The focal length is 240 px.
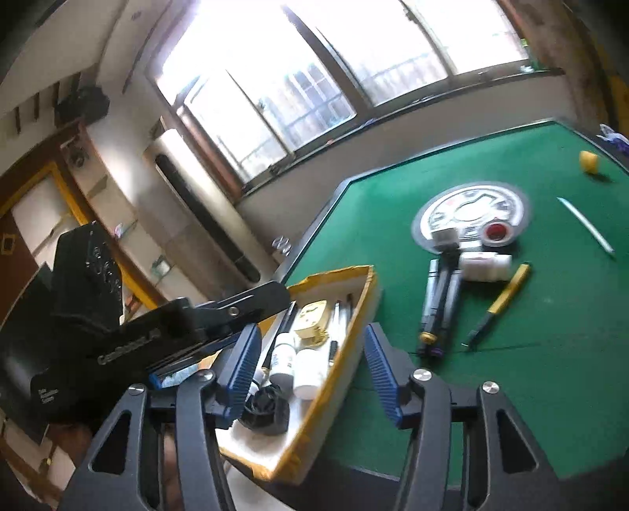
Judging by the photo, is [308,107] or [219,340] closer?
[219,340]

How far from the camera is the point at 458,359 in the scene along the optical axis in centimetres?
19.9

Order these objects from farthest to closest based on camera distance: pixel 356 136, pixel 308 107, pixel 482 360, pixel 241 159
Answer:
pixel 241 159 → pixel 308 107 → pixel 356 136 → pixel 482 360

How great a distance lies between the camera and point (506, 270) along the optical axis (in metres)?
0.207

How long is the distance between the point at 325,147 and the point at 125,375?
1.571 meters

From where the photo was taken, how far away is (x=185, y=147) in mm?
1567

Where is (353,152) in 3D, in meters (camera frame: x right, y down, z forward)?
(0.249, -0.694, 1.366)

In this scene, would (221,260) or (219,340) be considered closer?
(219,340)

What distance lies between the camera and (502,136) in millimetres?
471

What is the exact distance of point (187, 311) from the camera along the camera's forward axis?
8.7cm

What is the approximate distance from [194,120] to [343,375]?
92.26 inches

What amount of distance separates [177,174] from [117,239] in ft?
2.240

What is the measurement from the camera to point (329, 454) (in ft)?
0.631

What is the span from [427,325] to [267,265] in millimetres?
1911

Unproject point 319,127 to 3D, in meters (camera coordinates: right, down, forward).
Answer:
(0.041, -0.997, 1.551)

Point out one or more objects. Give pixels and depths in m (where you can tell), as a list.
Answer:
- round disc (471,212): 0.348 m
- red tape roll (497,232): 0.265 m
- yellow-rimmed white box (354,337): 0.259 m
- white bottle (485,265): 0.224 m
- gold case (312,318): 0.349 m
- yellow block (589,161)

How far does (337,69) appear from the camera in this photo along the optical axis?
1141 mm

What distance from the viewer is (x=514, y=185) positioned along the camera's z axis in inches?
12.57
